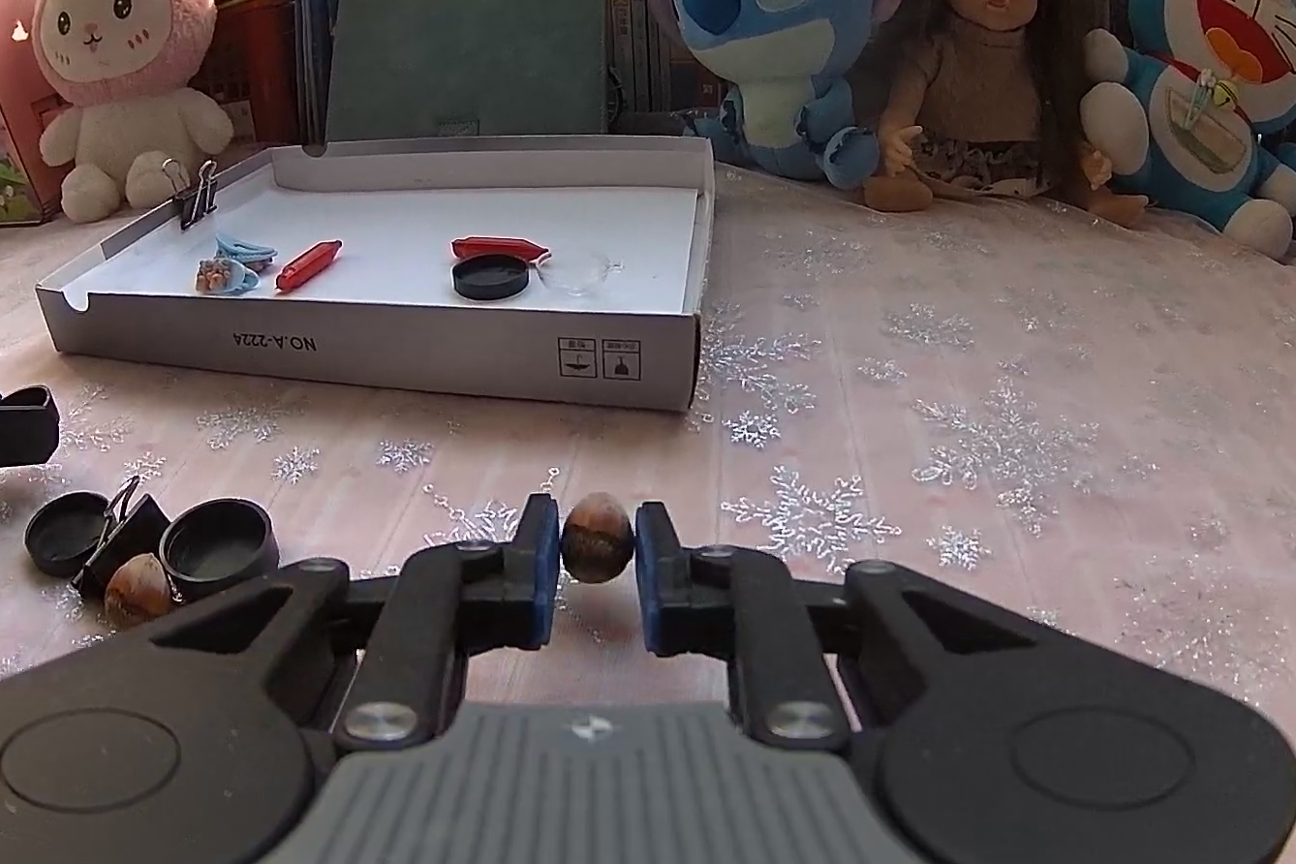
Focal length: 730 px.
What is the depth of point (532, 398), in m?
0.24
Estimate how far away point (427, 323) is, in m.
0.23
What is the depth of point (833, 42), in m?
0.40
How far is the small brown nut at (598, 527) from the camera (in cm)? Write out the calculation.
Real size ≈ 1.7 cm
Edge pixels: (598, 493), (598, 583)
Apparent size = 583 - 493 = 90 px
Depth = focal length * real size / apparent size = 730 * 1.7 / 90 = 13.8 cm
